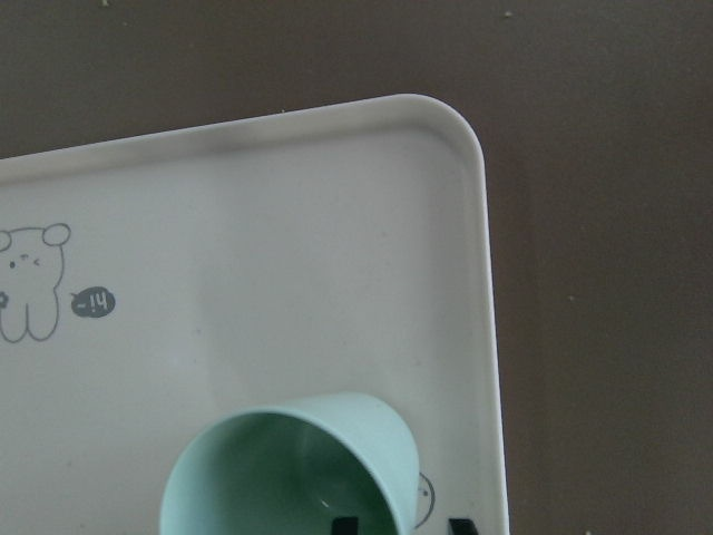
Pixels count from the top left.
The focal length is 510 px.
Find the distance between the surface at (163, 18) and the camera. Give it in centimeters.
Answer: 27.0 centimeters
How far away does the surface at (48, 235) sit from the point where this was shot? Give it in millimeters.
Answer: 282 millimeters
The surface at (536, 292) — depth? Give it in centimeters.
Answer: 21.1 centimeters
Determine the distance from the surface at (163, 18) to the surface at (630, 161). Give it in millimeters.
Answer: 237 millimeters
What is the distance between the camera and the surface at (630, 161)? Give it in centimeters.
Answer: 20.4 centimeters
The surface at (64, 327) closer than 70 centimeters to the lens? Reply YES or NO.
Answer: YES
